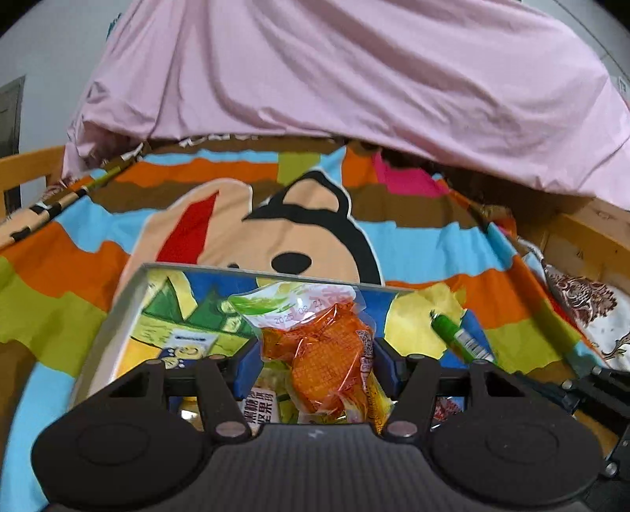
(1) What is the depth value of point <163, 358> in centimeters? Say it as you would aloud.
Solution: twenty centimetres
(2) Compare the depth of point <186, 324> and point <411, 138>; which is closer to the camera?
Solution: point <186, 324>
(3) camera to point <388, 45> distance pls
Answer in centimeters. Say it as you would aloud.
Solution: forty-two centimetres
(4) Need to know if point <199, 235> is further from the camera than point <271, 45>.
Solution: no
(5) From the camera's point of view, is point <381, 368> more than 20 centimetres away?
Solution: no
